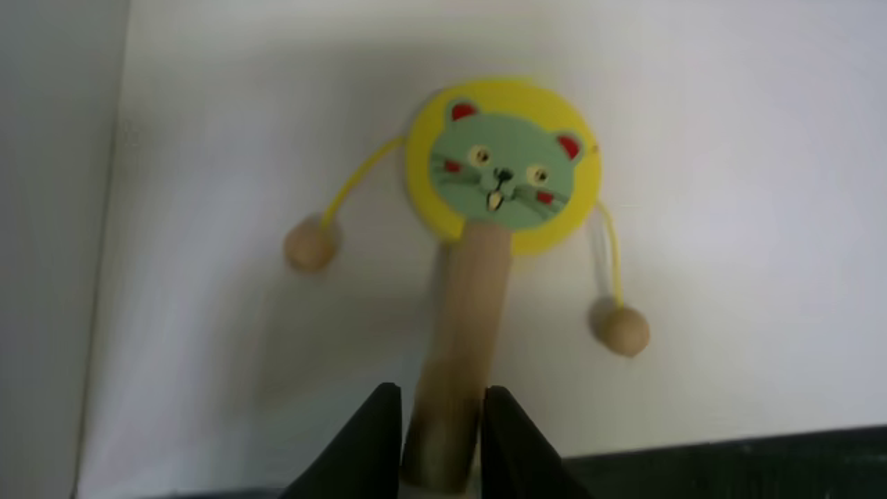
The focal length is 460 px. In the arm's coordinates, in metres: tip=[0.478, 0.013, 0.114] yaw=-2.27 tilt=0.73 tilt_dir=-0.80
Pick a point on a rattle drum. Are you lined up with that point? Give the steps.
Rattle drum: at (502, 175)
Spot straight below the gripper: (442, 393)
Offset right in the picture ≈ 0.014 m
Offset up in the picture ≈ 0.052 m
Picture right, in the arm's axes = (cos(yaw), sin(yaw)) = (cos(-2.27), sin(-2.27)) = (-0.644, -0.765)
Picture up, in the arm's axes = (-sin(yaw), cos(yaw)) = (0.765, -0.644)
Move = offset right * picture right + offset up * picture up = 0.014 * (-0.644, -0.765) + 0.052 * (0.765, -0.644) = (0.031, -0.044) m
Goal = tip + move = (0.478, 0.013) + (0.031, -0.044) = (0.509, -0.031) m
Distance to move = sqrt(0.031^2 + (-0.044)^2) = 0.054 m
Lined up (within 0.02 m)? 0.054 >= 0.02, so no
